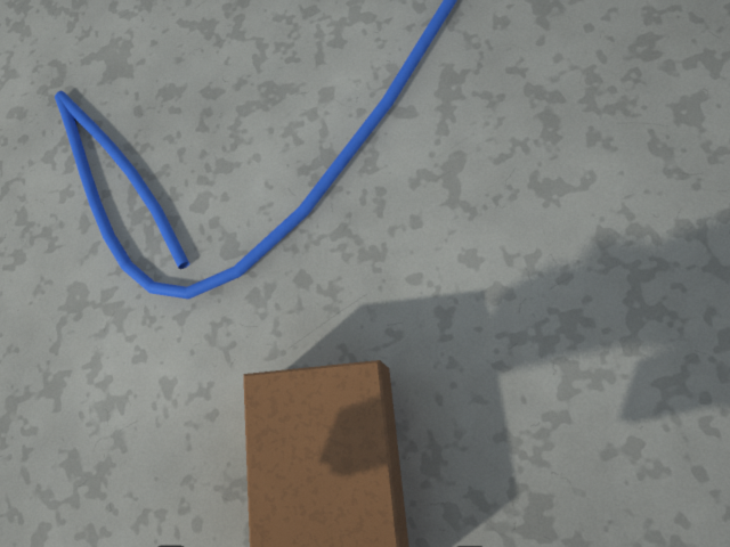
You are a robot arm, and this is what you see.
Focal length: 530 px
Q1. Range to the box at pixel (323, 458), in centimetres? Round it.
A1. 16 cm from the camera.

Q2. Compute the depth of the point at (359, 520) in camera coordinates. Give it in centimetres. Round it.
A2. I'd say 15 cm.

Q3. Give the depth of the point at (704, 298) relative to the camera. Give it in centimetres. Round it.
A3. It's roughly 18 cm from the lens.

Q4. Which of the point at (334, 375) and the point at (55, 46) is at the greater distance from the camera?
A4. That would be the point at (55, 46).

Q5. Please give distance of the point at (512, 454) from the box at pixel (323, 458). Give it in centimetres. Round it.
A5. Around 7 cm.

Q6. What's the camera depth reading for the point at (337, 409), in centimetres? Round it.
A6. Around 16 cm.

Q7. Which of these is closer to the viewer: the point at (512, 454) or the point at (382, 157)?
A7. The point at (512, 454) is closer.

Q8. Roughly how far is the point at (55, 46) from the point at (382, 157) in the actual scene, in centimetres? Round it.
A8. Roughly 18 cm in a straight line.

